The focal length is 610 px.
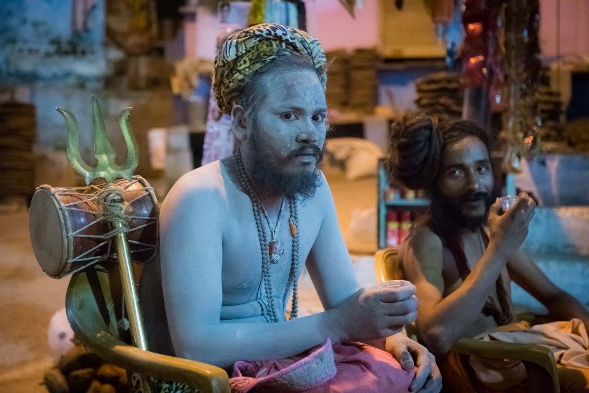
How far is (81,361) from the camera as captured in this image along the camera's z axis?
366 centimetres

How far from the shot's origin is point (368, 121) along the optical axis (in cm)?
1090

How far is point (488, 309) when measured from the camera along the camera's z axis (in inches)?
106

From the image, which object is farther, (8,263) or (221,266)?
(8,263)

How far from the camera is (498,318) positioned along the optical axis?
8.93 feet

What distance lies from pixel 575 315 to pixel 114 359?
212 centimetres

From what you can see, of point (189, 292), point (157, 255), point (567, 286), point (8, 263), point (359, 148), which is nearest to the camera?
point (189, 292)

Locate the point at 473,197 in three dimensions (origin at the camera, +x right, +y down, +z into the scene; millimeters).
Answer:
(781, 3, 2666)

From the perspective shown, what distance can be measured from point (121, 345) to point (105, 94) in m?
10.8

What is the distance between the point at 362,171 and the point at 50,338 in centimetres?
690

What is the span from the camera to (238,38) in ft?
6.33

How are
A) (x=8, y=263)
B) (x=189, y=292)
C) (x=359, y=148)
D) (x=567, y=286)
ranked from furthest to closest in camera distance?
(x=359, y=148) > (x=8, y=263) > (x=567, y=286) > (x=189, y=292)

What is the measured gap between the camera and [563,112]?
8.74 m

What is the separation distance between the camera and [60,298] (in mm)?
5188

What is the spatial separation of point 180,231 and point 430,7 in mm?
5076

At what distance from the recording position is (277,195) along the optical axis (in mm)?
2049

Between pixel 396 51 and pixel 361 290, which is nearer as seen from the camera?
pixel 361 290

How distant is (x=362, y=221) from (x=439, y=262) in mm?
3479

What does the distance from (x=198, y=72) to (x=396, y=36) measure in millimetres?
3616

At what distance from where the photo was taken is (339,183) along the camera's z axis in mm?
10109

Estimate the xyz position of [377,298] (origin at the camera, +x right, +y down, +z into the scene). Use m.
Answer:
(0.25, 0.31, 1.82)

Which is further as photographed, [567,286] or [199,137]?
[199,137]

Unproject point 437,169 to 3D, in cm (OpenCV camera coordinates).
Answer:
(65, -12, 275)
